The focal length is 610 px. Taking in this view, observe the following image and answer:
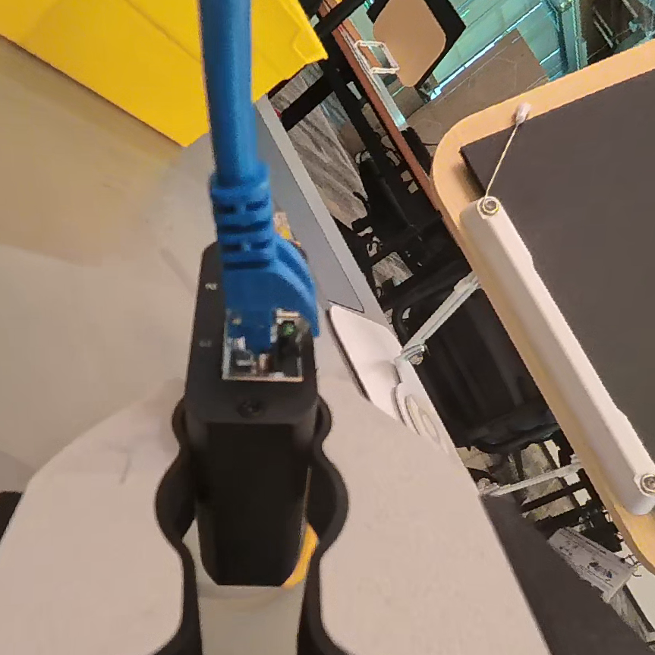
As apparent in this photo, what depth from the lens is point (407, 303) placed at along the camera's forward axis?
192.7 cm

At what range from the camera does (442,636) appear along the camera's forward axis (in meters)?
0.068

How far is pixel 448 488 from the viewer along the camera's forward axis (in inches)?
3.73

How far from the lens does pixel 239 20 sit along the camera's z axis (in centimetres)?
7.5

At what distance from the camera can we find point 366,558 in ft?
0.259

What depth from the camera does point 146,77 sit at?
0.349 m

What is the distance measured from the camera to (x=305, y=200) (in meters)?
0.632

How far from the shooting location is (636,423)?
37.3cm

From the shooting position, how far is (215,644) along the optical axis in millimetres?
183
